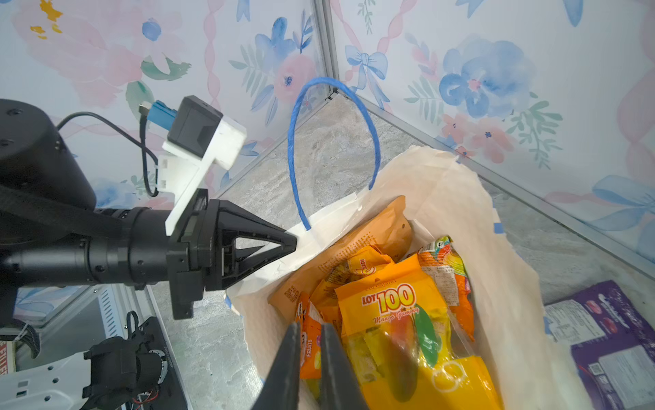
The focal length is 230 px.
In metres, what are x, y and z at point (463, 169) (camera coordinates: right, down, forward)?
(0.150, -0.033, 0.222)

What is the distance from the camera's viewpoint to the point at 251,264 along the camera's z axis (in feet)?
0.732

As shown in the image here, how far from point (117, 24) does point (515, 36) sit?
614 mm

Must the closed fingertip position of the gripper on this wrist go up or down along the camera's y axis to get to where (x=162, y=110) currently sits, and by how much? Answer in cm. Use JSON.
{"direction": "up", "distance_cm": 11.3}

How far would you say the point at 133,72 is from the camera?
1.359ft

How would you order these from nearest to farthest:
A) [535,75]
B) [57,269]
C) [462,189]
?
[57,269] → [462,189] → [535,75]

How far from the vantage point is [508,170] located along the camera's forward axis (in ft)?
1.548

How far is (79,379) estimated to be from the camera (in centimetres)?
32.5

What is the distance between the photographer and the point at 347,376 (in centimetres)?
6.7

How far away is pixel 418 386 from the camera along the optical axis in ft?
0.831

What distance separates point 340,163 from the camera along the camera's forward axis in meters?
0.581

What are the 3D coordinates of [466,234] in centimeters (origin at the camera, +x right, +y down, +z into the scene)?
(18.5, 3.2, 27.1)

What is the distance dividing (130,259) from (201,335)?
38.3 cm

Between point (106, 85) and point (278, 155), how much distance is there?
36.6 cm

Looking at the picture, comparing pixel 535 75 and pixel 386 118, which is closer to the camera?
pixel 535 75

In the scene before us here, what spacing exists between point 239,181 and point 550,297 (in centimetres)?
67.5

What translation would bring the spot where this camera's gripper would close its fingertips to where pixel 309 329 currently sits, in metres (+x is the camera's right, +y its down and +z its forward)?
(0.001, 0.096, 0.197)

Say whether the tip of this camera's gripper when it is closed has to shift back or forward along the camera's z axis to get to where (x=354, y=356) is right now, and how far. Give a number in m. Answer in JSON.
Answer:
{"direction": "back", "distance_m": 0.022}

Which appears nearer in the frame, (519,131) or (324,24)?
(519,131)

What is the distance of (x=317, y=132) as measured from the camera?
0.648 metres

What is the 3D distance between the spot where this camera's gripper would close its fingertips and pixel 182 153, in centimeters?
14.3

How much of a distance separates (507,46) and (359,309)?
431 mm

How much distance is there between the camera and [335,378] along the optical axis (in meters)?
0.067

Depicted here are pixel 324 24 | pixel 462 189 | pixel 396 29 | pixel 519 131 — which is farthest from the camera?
pixel 324 24

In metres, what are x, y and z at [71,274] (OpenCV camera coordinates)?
(-0.171, 0.046, 0.164)

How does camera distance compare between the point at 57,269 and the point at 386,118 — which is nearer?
the point at 57,269

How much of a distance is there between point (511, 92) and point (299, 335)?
1.662 feet
